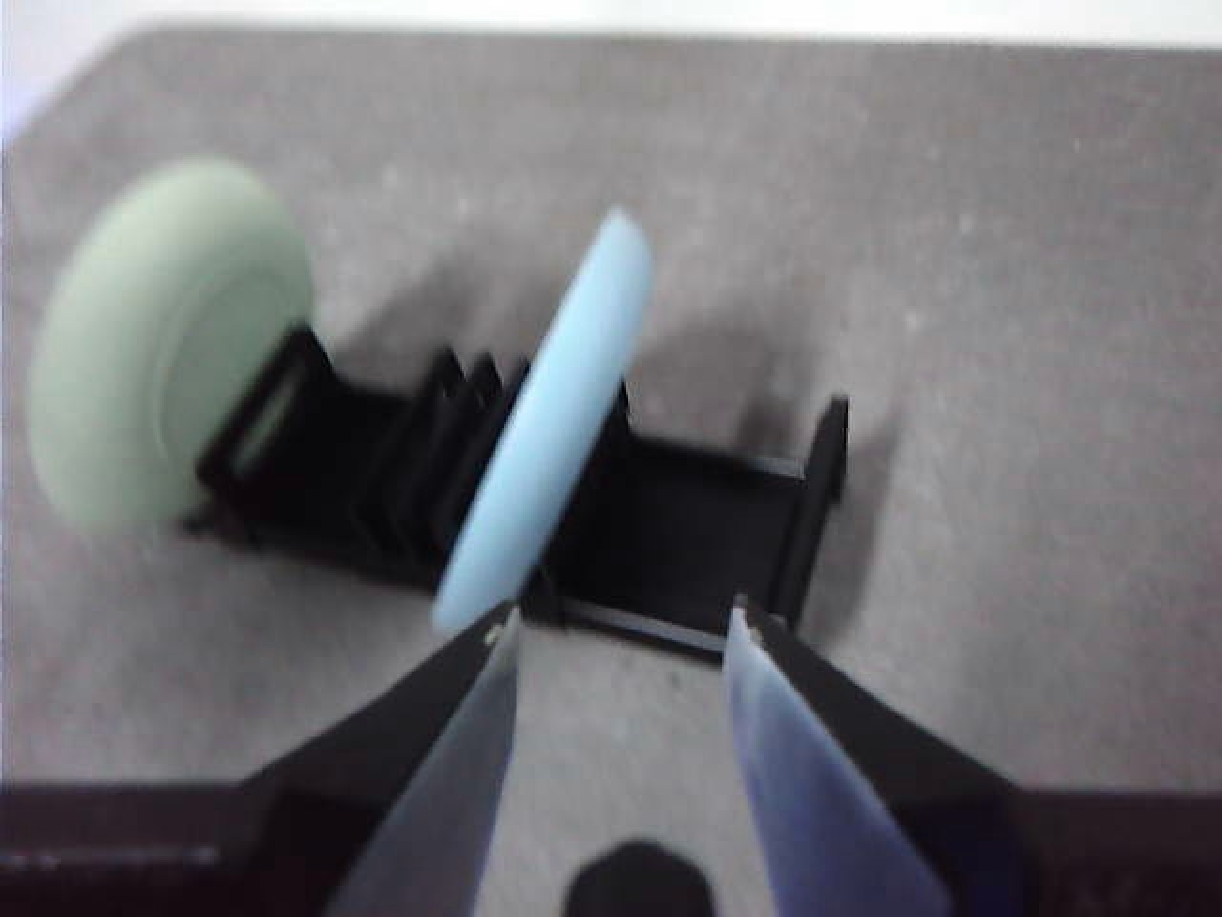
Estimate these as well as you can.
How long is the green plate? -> My estimate is 18.2 centimetres.
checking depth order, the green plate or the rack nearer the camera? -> The nearer one is the green plate.
